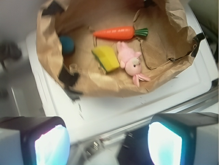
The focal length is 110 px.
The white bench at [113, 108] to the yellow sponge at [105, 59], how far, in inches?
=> Close to 4.4 in.
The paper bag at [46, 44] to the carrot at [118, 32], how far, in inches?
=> Close to 6.1 in.
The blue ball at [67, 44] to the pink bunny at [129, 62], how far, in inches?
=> Close to 5.5 in.
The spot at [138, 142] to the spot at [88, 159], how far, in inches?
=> Close to 4.9 in.
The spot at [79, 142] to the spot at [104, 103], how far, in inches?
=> Close to 4.3 in.
